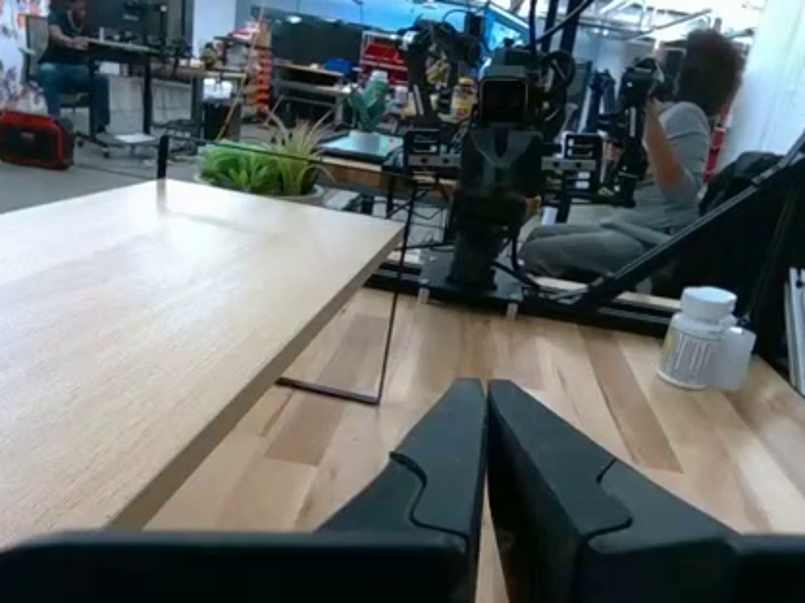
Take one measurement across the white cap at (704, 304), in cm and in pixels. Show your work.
Physical size ≈ 5.2 cm
Edge pixels: (680, 304), (734, 304)
Apparent size = 734 - 680 = 54 px
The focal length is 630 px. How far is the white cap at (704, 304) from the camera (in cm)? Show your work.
Distance = focal length × physical size / apparent size = 630 × 5.2 / 54 = 60.7 cm
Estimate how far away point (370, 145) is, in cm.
200.0
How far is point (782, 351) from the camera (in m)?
0.74
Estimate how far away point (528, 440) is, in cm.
8.0
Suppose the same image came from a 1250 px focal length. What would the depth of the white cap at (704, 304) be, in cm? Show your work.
Distance = focal length × physical size / apparent size = 1250 × 5.2 / 54 = 120.4 cm
